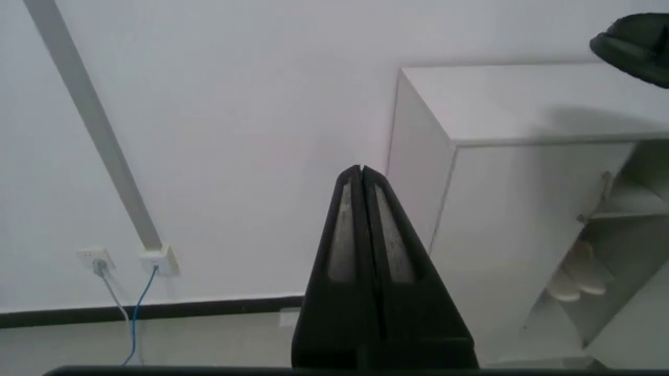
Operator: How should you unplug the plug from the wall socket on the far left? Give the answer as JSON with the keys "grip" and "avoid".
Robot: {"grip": "Hold the body of the plug firmly and pull it straight out from the wall", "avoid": "Tugging on the cord or touching the metal prongs"}
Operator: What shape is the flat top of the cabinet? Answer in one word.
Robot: Rectangular
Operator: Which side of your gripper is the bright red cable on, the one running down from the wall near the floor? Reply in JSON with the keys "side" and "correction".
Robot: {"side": "left", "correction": "The brightly coloured cable running down from the wall is blue, not red."}
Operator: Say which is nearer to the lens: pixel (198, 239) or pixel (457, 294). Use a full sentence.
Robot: Between pixel (198, 239) and pixel (457, 294), the one closer to the camera is pixel (457, 294).
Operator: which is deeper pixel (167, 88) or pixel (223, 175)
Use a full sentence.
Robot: Between pixel (167, 88) and pixel (223, 175), the object deeper in the scene is pixel (223, 175).
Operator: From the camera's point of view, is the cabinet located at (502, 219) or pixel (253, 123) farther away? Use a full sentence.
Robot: Between pixel (253, 123) and the cabinet located at (502, 219), the more distant from the lens is pixel (253, 123).
